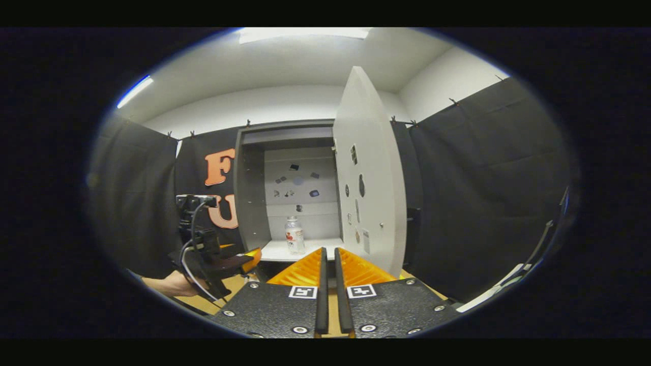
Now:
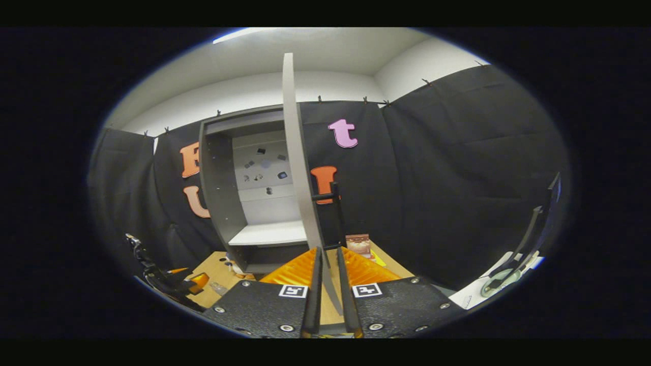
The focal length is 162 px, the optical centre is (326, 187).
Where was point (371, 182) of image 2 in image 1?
hidden
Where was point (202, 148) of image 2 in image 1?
[238, 158]
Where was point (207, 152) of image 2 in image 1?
[243, 162]
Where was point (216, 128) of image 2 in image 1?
[254, 139]
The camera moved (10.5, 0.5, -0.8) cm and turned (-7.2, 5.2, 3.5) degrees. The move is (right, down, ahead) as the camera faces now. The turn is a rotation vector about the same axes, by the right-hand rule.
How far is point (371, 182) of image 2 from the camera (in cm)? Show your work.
Same point in image 1: hidden, so can't triangulate
Estimated depth ~ 125.9 cm
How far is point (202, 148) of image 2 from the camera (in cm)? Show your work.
Same point in image 1: (238, 158)
Lens distortion: too large to triangulate
Estimated depth ~ 50.2 cm
